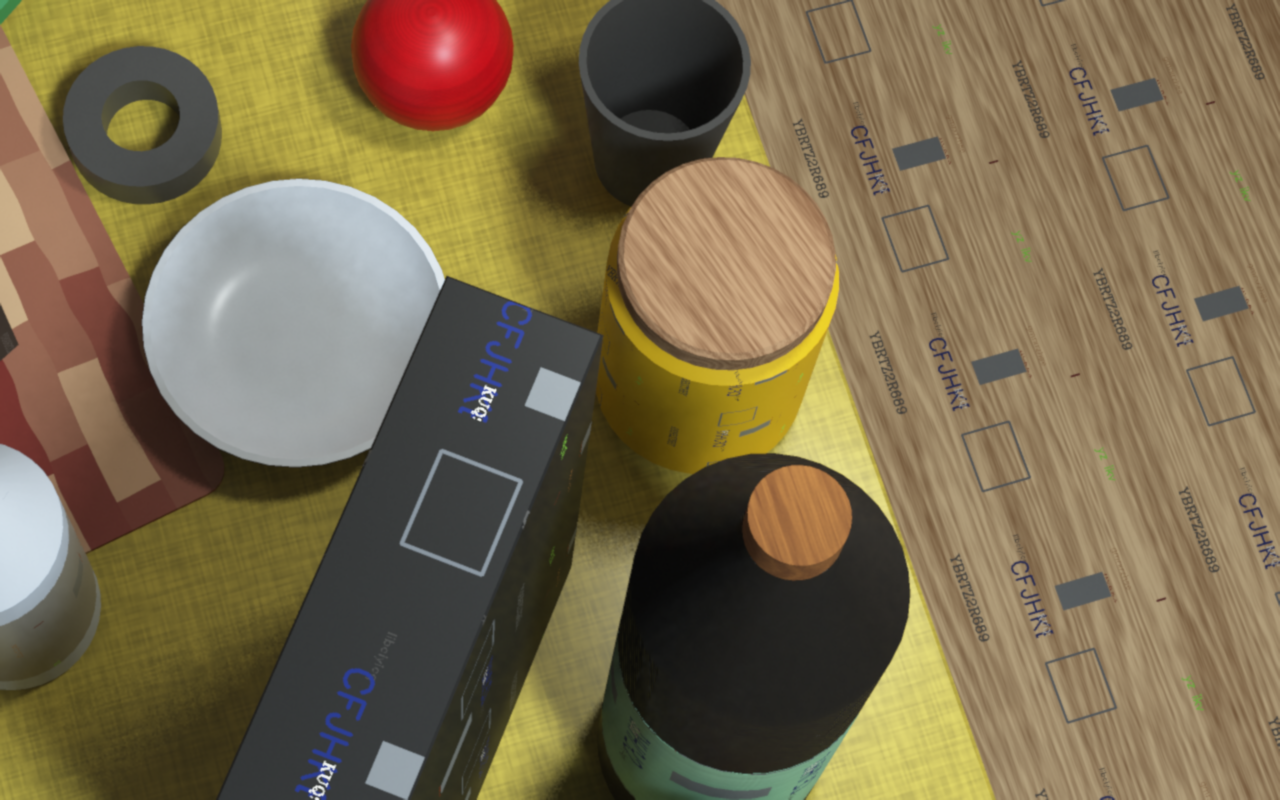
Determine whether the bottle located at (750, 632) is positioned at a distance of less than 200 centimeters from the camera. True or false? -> True
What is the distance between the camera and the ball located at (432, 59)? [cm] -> 110.8
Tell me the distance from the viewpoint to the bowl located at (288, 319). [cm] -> 112.7
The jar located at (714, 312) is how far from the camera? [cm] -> 100.2
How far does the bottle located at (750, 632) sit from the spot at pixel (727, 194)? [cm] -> 23.9
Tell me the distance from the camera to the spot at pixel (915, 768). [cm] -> 108.9
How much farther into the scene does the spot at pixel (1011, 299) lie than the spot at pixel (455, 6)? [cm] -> 106.7
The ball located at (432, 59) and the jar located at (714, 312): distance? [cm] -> 18.5
